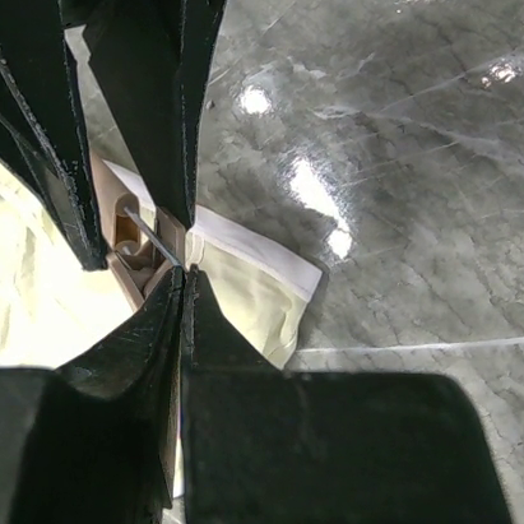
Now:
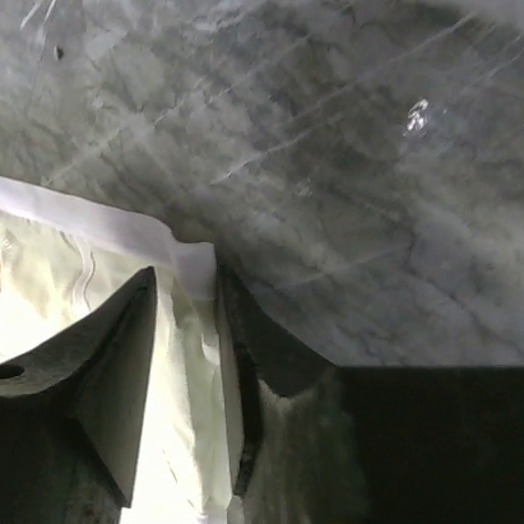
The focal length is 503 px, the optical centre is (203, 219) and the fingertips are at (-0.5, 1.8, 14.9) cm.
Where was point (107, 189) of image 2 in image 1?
[214, 193]
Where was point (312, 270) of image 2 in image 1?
[345, 256]
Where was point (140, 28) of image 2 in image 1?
[278, 106]
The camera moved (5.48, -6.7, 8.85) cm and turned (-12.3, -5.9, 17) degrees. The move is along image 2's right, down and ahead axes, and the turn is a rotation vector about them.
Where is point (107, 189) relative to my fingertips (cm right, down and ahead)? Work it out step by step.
Match in image 1: (214, 193)
Lens distortion: small
Corrected for the turn = (214, 193) rotated by (12.3, 5.9, -17) degrees = (242, 73)
Shift in x = 242 − 107 = 135 px
Pixels from centre = 242 − 203 = 39 px
Depth = (focal length × move right − pixels from centre × move ahead) / shift = (503 × 5.48 − 39 × 8.85) / 135 = (2756.44 − 345.15) / 135 = 2411.29 / 135 = 17.9 cm
Right of the camera = (x − centre x) × depth / focal length = (107 − 203) × 17.9 / 503 = -3.4 cm
Down from the camera = (y − centre y) × depth / focal length = (189 − 219) × 17.9 / 503 = -1.1 cm
Offset = (right, down, depth) − fingertips = (-3.4, -1.1, 17.9) − (-0.5, 1.8, 14.9) = (-2.9, -2.9, 3.0) cm
Would closing now pinch that exact spot? no
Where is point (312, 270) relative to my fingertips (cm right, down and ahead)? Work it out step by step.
Match in image 1: (345, 256)
Lens distortion: small
Corrected for the turn = (345, 256) rotated by (12.3, 5.9, -17) degrees = (394, 95)
Shift in y = 95 − 270 = -175 px
Pixels from centre = 95 − 219 = -124 px
Depth = (focal length × move down − pixels from centre × move ahead) / shift = (503 × (-6.7) − (-124) × 8.85) / (-175) = (-3370.1 − (-1097.4)) / (-175) = -2272.7 / (-175) = 13.0 cm
Right of the camera = (x − centre x) × depth / focal length = (312 − 203) × 13.0 / 503 = 2.8 cm
Down from the camera = (y − centre y) × depth / focal length = (270 − 219) × 13.0 / 503 = 1.3 cm
Offset = (right, down, depth) − fingertips = (2.8, 1.3, 13.0) − (-0.5, 1.8, 14.9) = (3.3, -0.5, -1.9) cm
Would closing now pinch that exact spot? maybe
